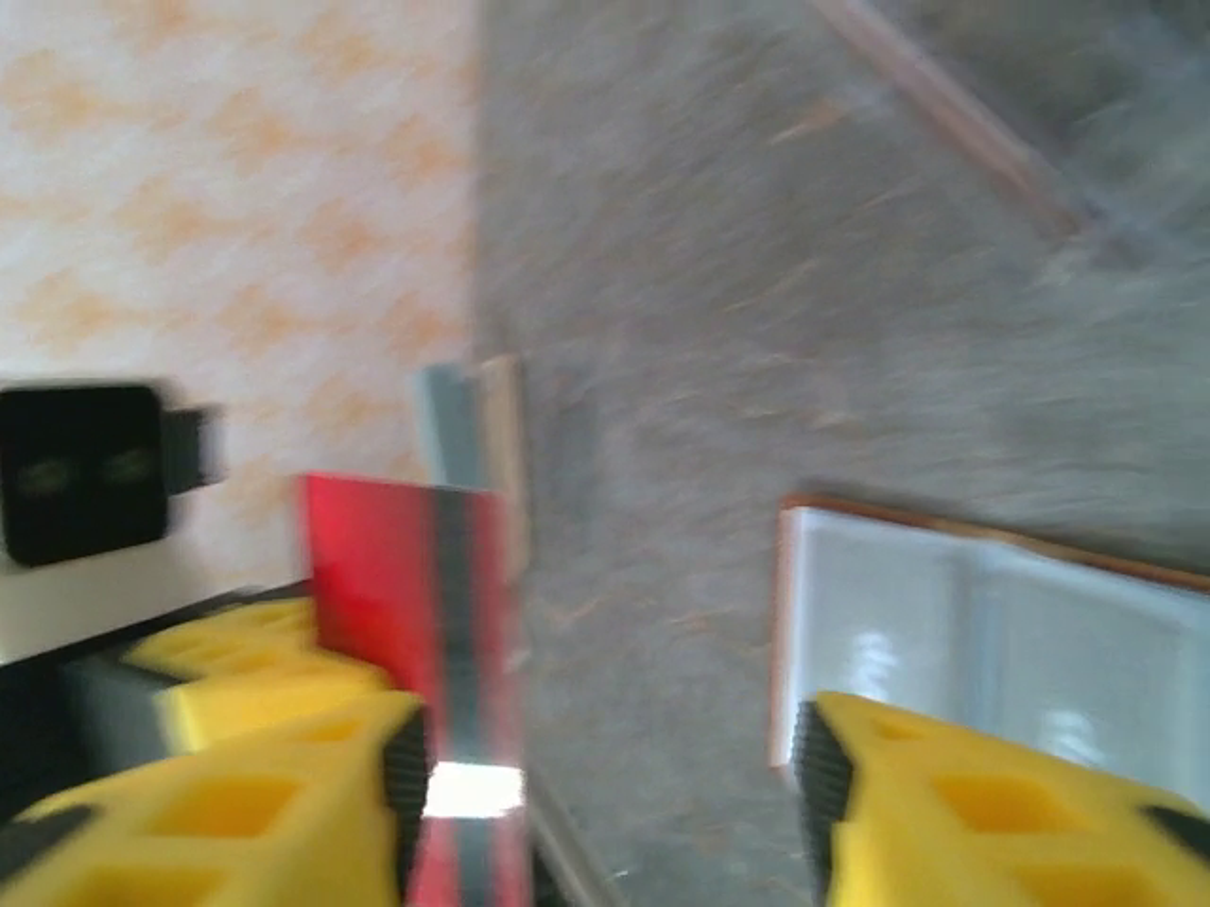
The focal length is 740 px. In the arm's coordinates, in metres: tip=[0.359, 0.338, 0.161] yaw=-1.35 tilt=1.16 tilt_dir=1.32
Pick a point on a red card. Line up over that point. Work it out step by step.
Red card: pixel (426, 603)
Where the gripper would land: (1180, 612)
Error right in the picture ≈ -0.047 m
Error up in the picture ≈ 0.006 m
Picture right, in the arm's axes = (cos(yaw), sin(yaw)) = (cos(-1.35), sin(-1.35)) = (0.219, -0.976)
Picture up, in the arm's axes = (-sin(yaw), cos(yaw)) = (0.976, 0.219)
Move = error right × picture right + error up × picture up = -0.047 × (0.219, -0.976) + 0.006 × (0.976, 0.219) = (-0.004, 0.047) m
Goal = tip + move = (0.359, 0.338) + (-0.004, 0.047) = (0.355, 0.385) m
Distance to move = √((-0.004)² + 0.047²) = 0.047 m
Already lined up (within 0.02 m)? 0.047 ≥ 0.02, so no
